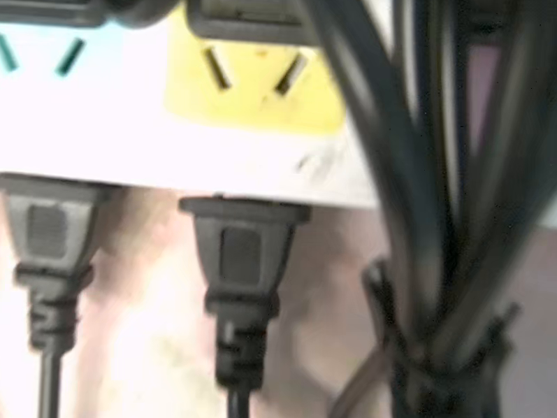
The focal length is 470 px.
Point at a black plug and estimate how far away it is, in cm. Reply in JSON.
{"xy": [242, 230], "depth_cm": 10.0}
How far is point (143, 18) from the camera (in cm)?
8.9
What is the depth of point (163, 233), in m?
0.125
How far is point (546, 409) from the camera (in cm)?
11.6
